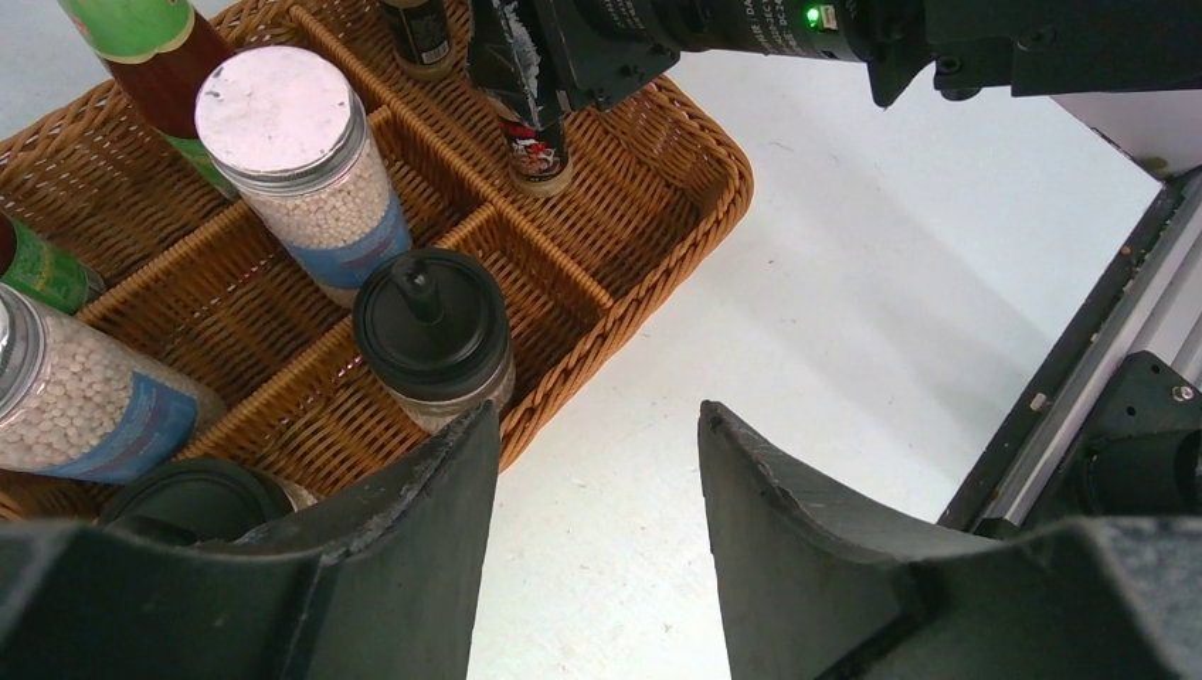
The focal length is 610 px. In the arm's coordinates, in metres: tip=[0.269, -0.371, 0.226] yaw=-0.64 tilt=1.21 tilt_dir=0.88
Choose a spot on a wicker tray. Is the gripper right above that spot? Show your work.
Wicker tray: at (214, 303)
Spot straight below the gripper: (553, 490)
Gap right in the picture ≈ -0.195 m
Gap up in the picture ≈ 0.100 m
Picture right, in the arm's axes = (cos(yaw), sin(yaw)) = (cos(-0.64), sin(-0.64)) = (0.802, -0.597)
Picture up, in the arm's axes = (-sin(yaw), cos(yaw)) = (0.597, 0.802)
Move = gap right * picture right + gap up * picture up = -0.195 * (0.802, -0.597) + 0.100 * (0.597, 0.802) = (-0.097, 0.197) m
New position = tip + move = (0.269, -0.371) + (-0.097, 0.197) = (0.172, -0.174) m
Distance to move = sqrt((-0.097)^2 + 0.197^2) = 0.220 m
Lined up (within 0.02 m)? 0.220 >= 0.02, so no
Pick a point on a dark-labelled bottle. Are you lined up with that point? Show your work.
Dark-labelled bottle: at (156, 43)
Spot straight below the gripper: (553, 490)
Gap right in the picture ≈ -0.171 m
Gap up in the picture ≈ 0.162 m
Picture right, in the arm's axes = (cos(yaw), sin(yaw)) = (cos(-0.64), sin(-0.64)) = (0.802, -0.597)
Picture up, in the arm's axes = (-sin(yaw), cos(yaw)) = (0.597, 0.802)
Move = gap right * picture right + gap up * picture up = -0.171 * (0.802, -0.597) + 0.162 * (0.597, 0.802) = (-0.040, 0.232) m
New position = tip + move = (0.269, -0.371) + (-0.040, 0.232) = (0.229, -0.139) m
Distance to move = sqrt((-0.040)^2 + 0.232^2) = 0.235 m
Lined up (within 0.02 m)? 0.235 >= 0.02, so no
